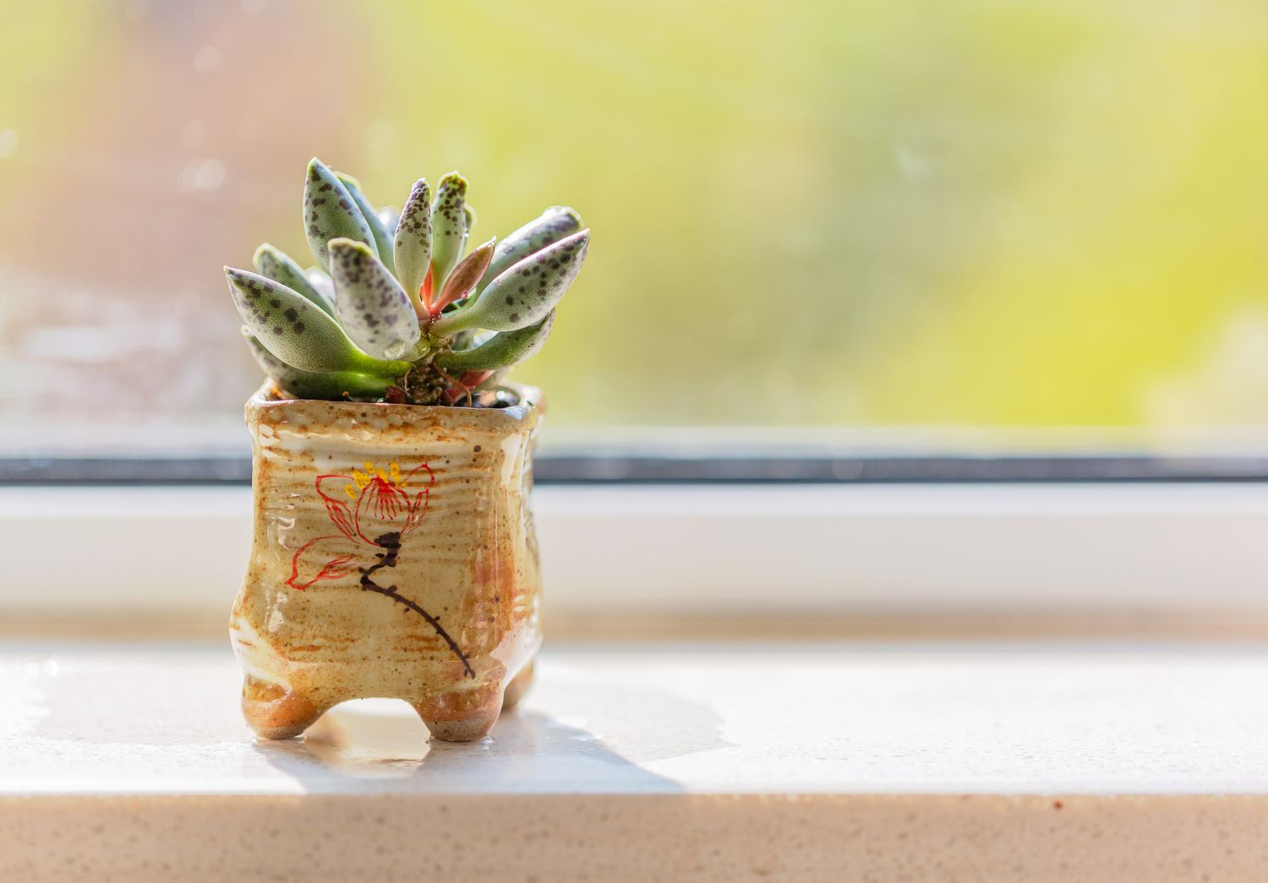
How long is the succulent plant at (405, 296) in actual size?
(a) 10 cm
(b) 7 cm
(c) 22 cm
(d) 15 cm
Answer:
(b) 7 cm
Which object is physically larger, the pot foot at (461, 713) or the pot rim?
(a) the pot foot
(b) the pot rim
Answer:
(b) the pot rim
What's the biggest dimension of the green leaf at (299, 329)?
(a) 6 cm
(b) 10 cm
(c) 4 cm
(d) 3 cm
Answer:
(c) 4 cm
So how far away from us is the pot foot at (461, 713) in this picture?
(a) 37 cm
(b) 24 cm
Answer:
(a) 37 cm
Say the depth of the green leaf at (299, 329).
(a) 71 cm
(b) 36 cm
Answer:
(b) 36 cm
